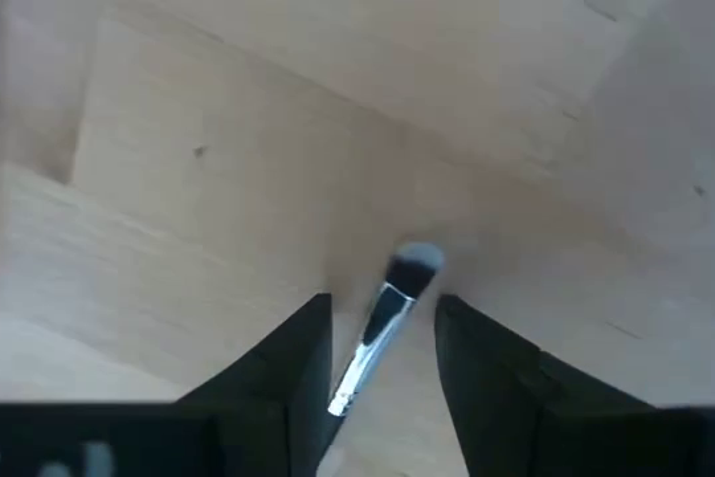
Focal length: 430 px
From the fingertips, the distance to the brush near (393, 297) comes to 0.2 in.
